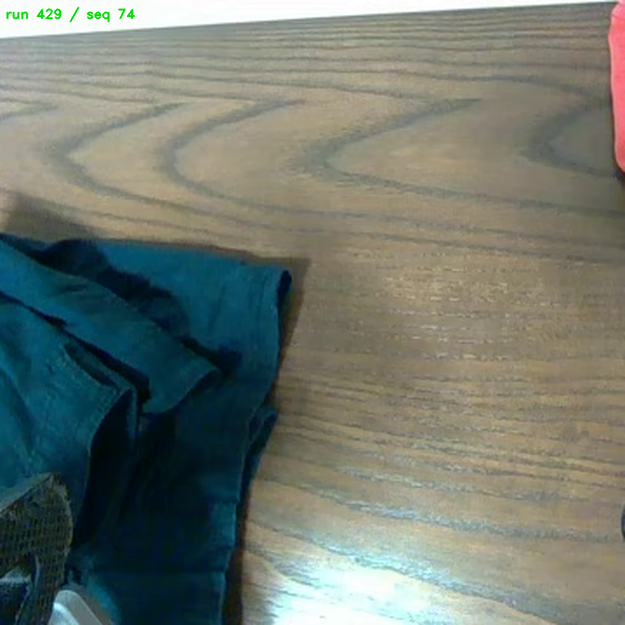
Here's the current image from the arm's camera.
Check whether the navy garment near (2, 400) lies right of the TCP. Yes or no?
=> no
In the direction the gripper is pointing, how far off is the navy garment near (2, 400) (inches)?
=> 6.9 inches
